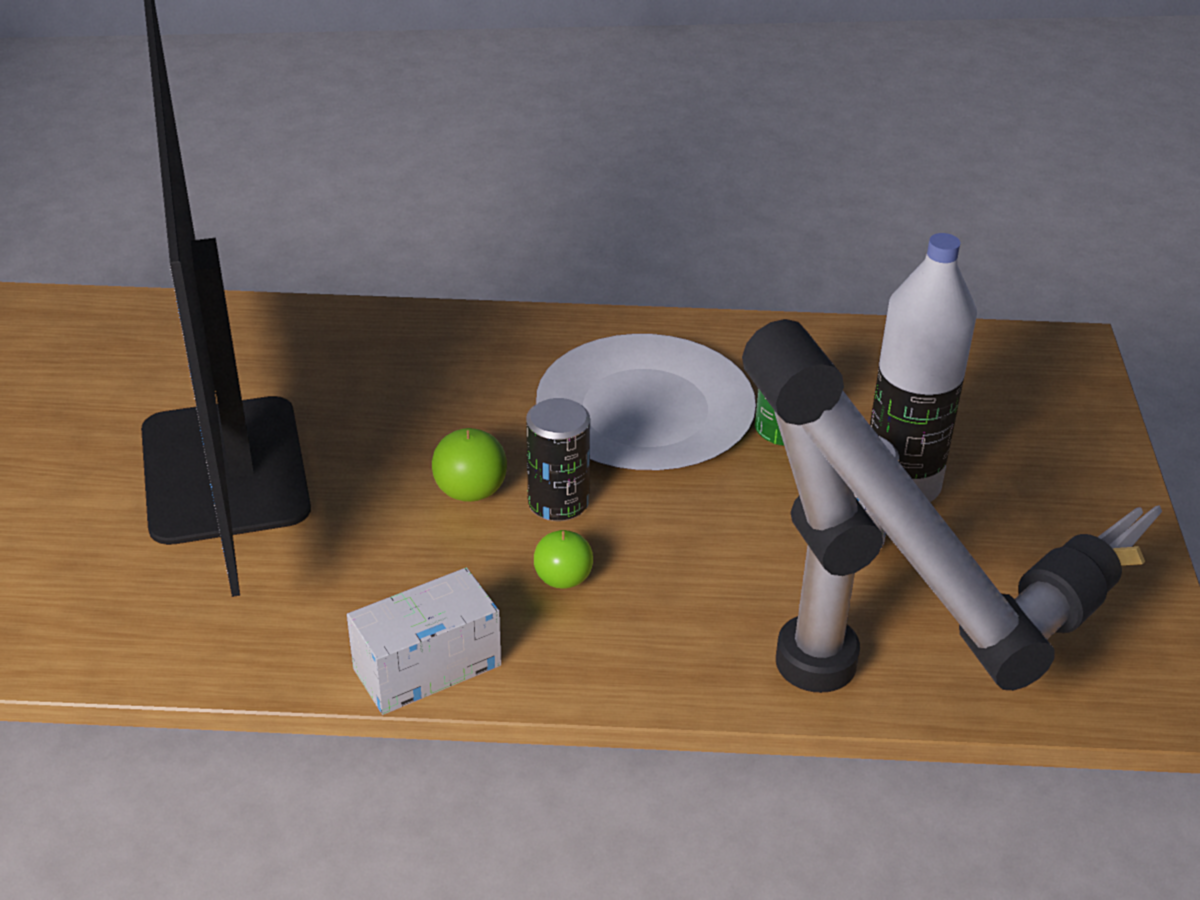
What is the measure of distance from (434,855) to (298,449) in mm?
760

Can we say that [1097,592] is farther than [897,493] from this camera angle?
Yes

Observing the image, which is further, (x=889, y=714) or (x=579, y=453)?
(x=579, y=453)

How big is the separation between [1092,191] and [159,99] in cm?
272.0

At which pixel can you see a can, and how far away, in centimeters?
(558, 459), 166.0 centimeters

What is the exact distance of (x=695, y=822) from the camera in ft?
7.640

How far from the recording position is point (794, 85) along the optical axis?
406.5 cm

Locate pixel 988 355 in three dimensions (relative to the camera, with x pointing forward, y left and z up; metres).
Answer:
(1.960, -0.472, 0.115)

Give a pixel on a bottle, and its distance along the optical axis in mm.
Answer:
(925, 364), 1624 mm

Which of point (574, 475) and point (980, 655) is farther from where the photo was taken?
point (574, 475)

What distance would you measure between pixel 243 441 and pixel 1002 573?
2.660 ft

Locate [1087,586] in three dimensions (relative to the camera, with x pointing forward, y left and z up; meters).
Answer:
(1.487, -0.449, -0.126)

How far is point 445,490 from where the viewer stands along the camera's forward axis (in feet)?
5.630

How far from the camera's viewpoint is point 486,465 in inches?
66.87

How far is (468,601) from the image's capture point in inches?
59.84

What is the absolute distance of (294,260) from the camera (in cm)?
342.4

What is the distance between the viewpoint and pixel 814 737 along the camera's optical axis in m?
1.502

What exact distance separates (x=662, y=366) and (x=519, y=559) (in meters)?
0.363

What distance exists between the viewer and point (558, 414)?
1666 mm
